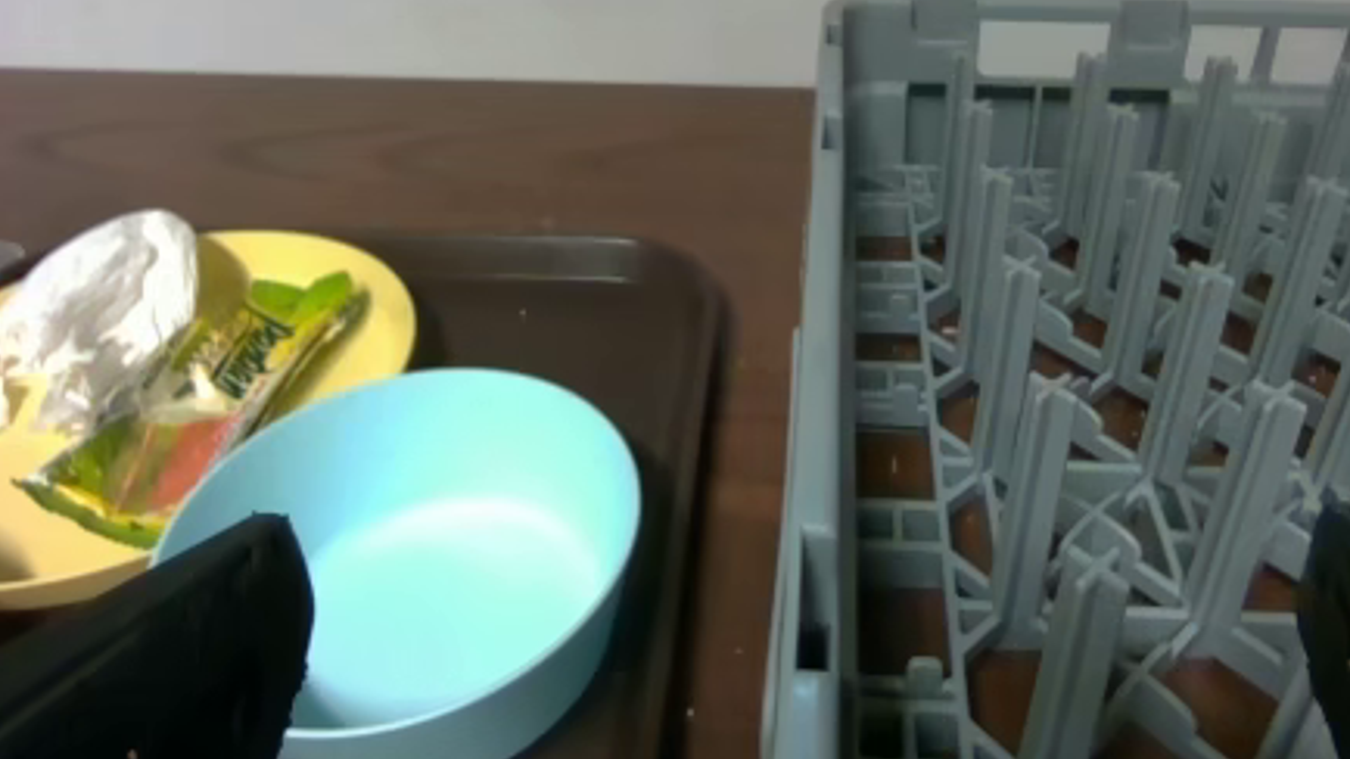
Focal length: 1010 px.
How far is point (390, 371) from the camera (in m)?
0.361
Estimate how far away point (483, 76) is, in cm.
61.6
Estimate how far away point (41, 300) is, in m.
0.357
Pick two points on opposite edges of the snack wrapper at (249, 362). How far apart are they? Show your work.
Actual size: about 12.5 cm
Edge pixels: (76, 521), (345, 275)
Size in the image = sqrt((345 - 76)^2 + (521 - 275)^2) = 365 px
